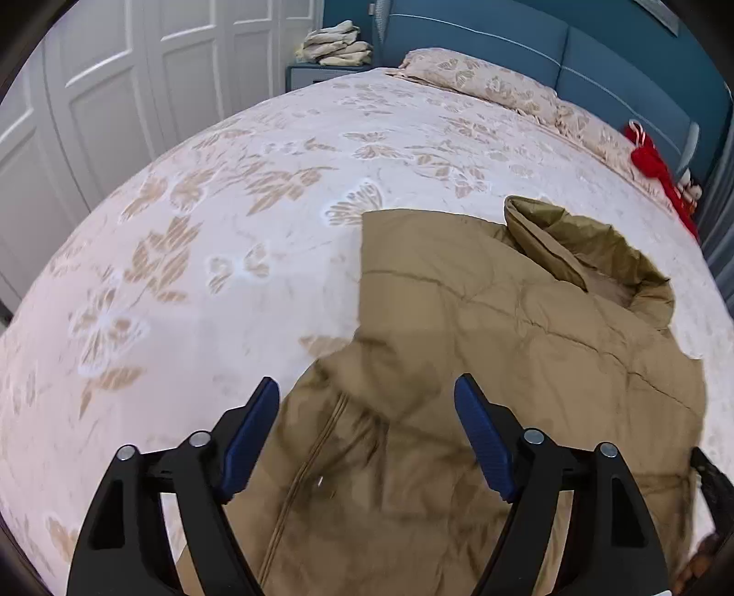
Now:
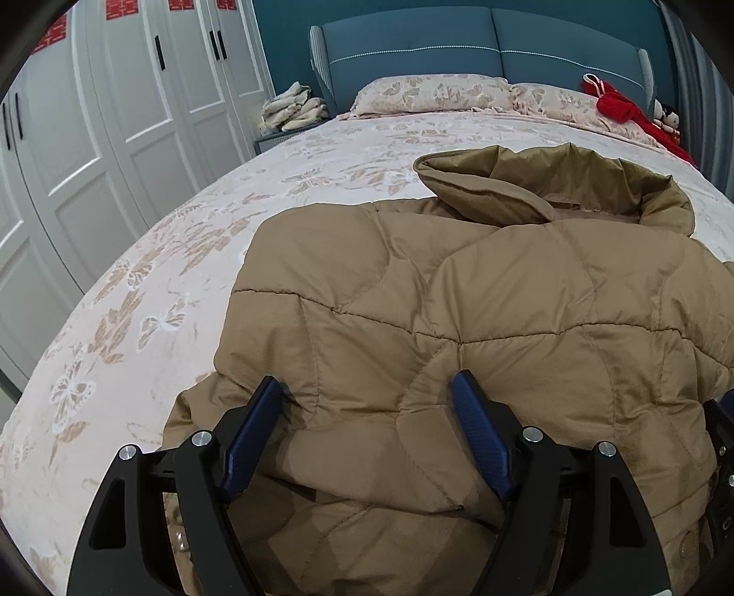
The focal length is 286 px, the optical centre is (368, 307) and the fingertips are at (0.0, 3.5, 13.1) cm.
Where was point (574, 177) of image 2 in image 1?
[602, 248]
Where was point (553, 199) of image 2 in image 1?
[581, 258]
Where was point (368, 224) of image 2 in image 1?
[475, 241]
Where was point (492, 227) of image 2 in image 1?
[551, 276]
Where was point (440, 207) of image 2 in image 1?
[508, 238]
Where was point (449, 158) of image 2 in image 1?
[528, 204]
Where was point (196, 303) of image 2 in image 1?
[282, 256]
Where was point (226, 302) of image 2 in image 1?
[330, 269]
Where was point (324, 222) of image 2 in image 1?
[441, 229]
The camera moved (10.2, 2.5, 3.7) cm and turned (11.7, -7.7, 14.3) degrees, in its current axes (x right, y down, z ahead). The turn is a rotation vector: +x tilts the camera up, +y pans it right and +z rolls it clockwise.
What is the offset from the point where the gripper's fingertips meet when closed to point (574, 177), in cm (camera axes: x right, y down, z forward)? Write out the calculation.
In image 1: (602, 248)
Lens distortion: too large to triangulate
Estimated depth ≈ 18.4 cm
Right of the camera ≈ 18.2 cm
Down from the camera ≈ -11.6 cm
Offset = (right, down, depth) − fingertips = (18.2, -11.6, 18.4) − (0.0, 3.5, 13.1) = (18.2, -15.1, 5.3) cm
Between the fingers? no
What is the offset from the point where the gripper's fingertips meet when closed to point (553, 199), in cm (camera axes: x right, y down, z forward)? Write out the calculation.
In image 1: (581, 258)
Lens distortion: too large to triangulate
Estimated depth ≈ 19.9 cm
Right of the camera ≈ 16.3 cm
Down from the camera ≈ -9.5 cm
Offset = (right, down, depth) − fingertips = (16.3, -9.5, 19.9) − (0.0, 3.5, 13.1) = (16.3, -13.0, 6.8) cm
Between the fingers? no
